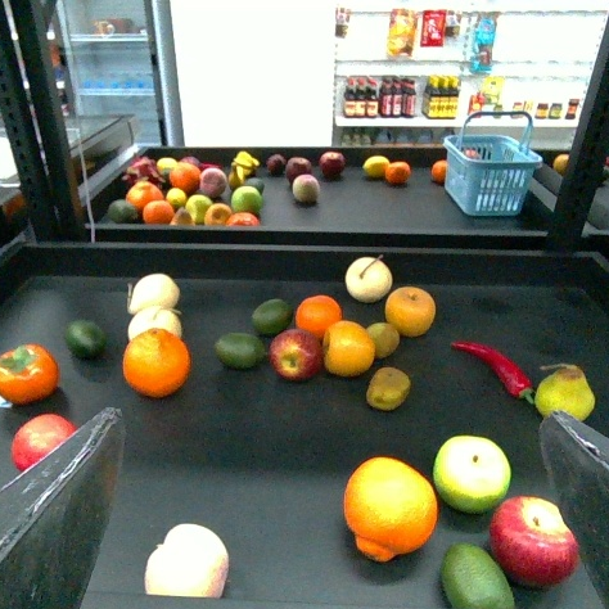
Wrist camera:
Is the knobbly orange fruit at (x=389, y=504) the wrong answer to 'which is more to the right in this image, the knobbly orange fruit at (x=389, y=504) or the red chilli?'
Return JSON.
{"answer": "yes"}
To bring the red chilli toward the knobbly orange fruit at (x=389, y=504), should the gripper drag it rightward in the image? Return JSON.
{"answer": "no"}
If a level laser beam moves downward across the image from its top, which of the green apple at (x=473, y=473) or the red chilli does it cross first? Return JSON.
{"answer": "the red chilli"}
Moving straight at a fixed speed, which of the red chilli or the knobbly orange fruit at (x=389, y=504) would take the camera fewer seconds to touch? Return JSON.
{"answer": "the knobbly orange fruit"}
